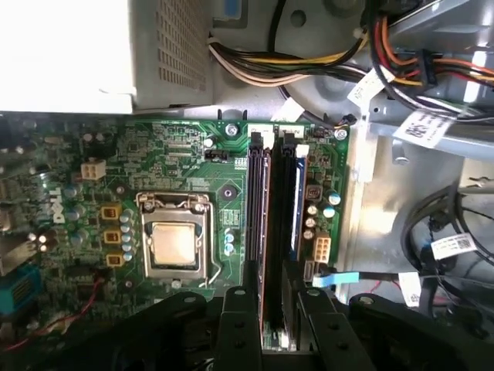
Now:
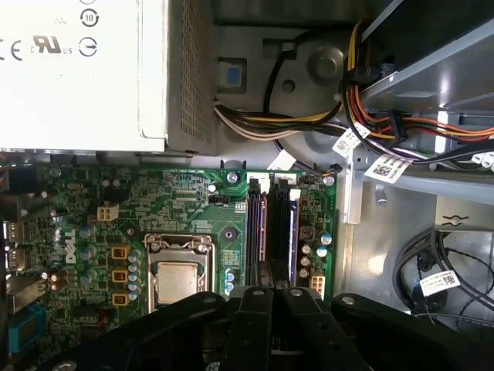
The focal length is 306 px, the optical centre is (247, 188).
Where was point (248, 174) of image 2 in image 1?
[250, 126]
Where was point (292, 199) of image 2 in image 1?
[298, 155]
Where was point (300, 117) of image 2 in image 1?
[311, 58]
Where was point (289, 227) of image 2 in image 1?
[295, 187]
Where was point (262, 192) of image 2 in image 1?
[265, 147]
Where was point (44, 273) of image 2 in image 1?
[31, 234]
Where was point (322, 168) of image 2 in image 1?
[333, 120]
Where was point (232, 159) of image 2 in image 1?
[231, 108]
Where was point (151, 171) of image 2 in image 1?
[139, 122]
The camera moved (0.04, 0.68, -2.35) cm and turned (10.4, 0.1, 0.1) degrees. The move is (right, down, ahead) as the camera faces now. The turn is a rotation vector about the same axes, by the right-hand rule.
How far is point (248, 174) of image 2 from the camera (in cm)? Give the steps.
In image 1: (250, 126)
Lens distortion: small
Without the rotation = (250, 126) rotated by (-10.4, -0.1, -0.1) degrees = (249, 182)
Parallax in y = 182 - 174 = 8 px, too small to triangulate
Depth by eye ~ 22.9 cm
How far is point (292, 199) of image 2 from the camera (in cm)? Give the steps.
In image 1: (298, 155)
Lens distortion: small
Without the rotation = (298, 155) rotated by (-10.4, -0.1, -0.1) degrees = (297, 211)
Parallax in y = 211 - 199 = 12 px
Pixels from centre = 211 - 188 = 23 px
Depth = (focal length * move down - pixels from centre * move ahead) / parallax = (306 * 0.68 - 23 * (-2.35)) / 12 = (208.08 - (-54.05)) / 12 = 262.13 / 12 = 21.8 cm
